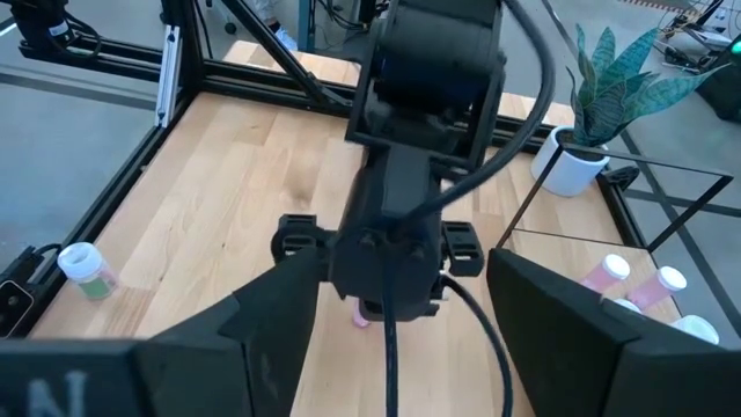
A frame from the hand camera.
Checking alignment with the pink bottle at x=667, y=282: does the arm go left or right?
right
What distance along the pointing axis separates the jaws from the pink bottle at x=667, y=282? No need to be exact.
25 centimeters
